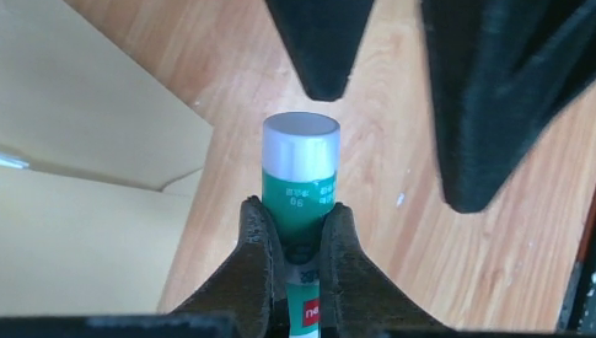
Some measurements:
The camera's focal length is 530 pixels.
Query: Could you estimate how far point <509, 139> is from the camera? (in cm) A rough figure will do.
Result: around 11cm
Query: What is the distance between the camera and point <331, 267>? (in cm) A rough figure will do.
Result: around 10cm
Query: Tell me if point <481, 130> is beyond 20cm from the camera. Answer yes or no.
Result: no
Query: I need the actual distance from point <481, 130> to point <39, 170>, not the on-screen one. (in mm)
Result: around 190mm
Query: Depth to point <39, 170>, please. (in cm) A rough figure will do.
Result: around 23cm
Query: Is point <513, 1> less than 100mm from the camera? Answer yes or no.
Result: yes
